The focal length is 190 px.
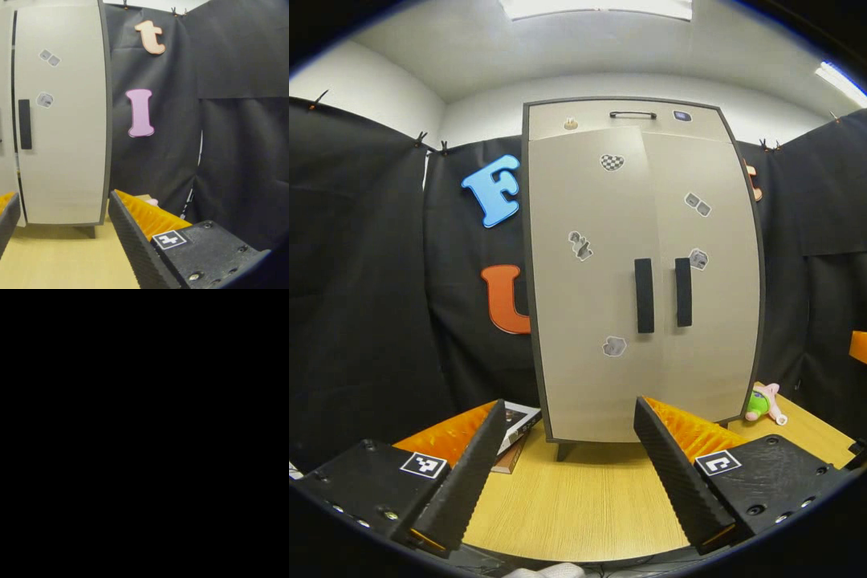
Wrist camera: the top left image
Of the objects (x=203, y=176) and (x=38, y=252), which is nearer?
(x=38, y=252)

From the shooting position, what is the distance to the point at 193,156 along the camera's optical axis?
1.255 m

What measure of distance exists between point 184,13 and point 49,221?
155.8 cm

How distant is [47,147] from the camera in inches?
16.40

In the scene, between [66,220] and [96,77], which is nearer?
[96,77]

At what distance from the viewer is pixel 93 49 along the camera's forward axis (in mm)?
411

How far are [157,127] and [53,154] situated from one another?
2.548 ft

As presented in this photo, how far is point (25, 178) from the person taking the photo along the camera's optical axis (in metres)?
0.409

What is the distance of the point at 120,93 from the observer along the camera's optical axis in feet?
3.296

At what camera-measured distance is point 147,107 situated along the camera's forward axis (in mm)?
1068

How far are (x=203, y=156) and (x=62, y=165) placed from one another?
1015 millimetres

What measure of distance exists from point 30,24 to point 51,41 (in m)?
0.092

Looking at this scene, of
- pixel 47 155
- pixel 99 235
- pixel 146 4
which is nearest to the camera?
pixel 47 155

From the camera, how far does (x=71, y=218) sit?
20.40 inches

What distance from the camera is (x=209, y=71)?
1020 mm

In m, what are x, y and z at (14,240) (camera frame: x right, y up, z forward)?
(-0.412, -0.437, 0.460)

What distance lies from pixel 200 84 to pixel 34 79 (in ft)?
3.385

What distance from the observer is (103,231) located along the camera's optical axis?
0.655 m

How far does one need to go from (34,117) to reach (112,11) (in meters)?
1.052

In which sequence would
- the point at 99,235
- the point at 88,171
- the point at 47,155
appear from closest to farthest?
1. the point at 47,155
2. the point at 88,171
3. the point at 99,235

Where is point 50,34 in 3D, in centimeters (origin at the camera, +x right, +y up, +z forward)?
(-21.1, 32.7, 34.4)

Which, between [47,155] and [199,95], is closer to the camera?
[47,155]

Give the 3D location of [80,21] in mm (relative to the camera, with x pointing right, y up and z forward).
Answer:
(-135, 386, 373)
